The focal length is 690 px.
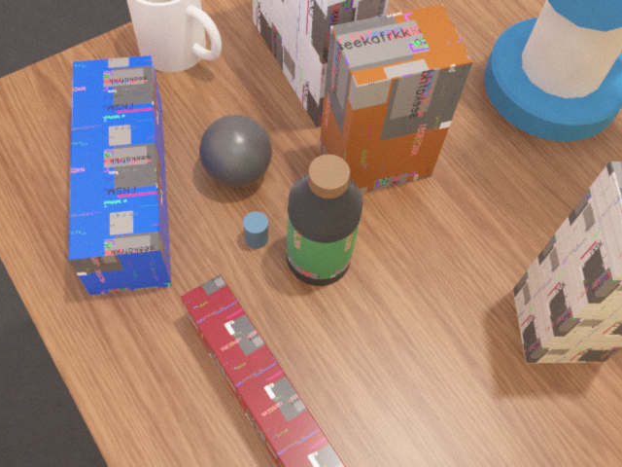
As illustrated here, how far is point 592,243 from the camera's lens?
46.6 centimetres

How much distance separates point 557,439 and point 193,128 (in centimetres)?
43.3

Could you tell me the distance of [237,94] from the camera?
71.0 cm

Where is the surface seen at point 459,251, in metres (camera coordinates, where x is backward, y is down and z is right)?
(-0.637, 0.016, 0.136)

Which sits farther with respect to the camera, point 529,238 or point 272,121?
point 272,121

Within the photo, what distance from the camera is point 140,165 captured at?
1.903 feet

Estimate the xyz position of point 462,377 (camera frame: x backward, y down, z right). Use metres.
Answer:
(-0.582, 0.120, 0.126)

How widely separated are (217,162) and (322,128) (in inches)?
4.29

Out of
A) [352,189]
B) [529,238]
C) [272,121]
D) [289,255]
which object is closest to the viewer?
[352,189]

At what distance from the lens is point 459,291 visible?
618mm

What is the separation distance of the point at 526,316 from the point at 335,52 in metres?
0.27

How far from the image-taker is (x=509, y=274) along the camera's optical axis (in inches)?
24.74

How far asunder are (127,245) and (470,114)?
0.37 metres

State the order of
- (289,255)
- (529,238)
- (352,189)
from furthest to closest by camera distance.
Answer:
(529,238), (289,255), (352,189)

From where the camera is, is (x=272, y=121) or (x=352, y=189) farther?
(x=272, y=121)

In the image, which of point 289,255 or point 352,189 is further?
point 289,255

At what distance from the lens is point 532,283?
57.4 cm

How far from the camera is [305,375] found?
1.890ft

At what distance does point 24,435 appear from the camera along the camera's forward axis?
50.40 inches

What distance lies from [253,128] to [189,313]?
0.568 ft

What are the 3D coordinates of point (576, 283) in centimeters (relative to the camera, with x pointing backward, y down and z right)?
(-49.0, 3.5, 18.7)

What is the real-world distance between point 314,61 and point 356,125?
104mm

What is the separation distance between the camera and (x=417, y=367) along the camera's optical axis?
584 mm
